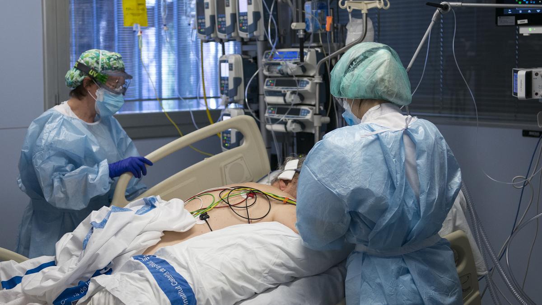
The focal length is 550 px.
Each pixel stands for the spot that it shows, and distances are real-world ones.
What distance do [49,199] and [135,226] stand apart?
0.60 m

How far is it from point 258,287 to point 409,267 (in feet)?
1.63

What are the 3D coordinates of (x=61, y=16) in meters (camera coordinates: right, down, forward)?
(-1.39, -0.90, 3.66)

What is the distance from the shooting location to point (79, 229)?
206 centimetres

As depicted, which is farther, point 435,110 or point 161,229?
point 435,110

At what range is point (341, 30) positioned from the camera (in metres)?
3.42

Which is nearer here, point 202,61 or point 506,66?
point 506,66

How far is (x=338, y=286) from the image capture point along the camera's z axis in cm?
195

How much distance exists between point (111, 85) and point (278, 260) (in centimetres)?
132

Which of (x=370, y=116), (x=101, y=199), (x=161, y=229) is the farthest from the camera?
(x=101, y=199)

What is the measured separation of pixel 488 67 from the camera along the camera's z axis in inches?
122

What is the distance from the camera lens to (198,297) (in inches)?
67.5

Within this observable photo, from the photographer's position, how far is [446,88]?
3.31m

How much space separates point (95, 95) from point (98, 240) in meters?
0.93

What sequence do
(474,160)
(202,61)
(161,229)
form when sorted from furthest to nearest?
(202,61)
(474,160)
(161,229)

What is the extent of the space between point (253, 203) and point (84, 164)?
2.74ft

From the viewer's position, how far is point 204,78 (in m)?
4.46

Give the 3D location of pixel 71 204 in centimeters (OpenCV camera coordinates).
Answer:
(-88, 23, 242)

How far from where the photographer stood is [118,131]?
2830 mm

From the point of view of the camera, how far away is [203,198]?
2.34 m

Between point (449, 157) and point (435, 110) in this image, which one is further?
point (435, 110)

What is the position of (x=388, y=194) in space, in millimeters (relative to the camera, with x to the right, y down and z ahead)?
(337, 120, 1575)

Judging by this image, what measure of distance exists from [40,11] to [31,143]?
1438 mm
